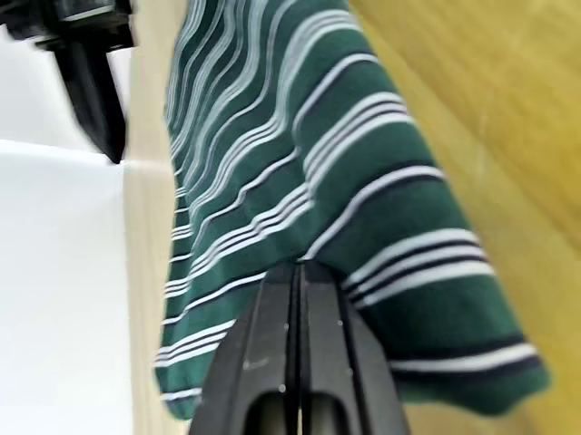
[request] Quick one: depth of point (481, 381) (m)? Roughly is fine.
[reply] Close to 0.06 metres.
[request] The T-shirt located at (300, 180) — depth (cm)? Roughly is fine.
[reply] 11 centimetres from the camera.
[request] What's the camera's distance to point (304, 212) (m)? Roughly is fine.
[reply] I'd say 0.10 metres.
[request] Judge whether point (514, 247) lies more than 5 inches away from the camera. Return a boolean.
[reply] False
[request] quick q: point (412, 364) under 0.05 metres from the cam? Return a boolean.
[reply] False
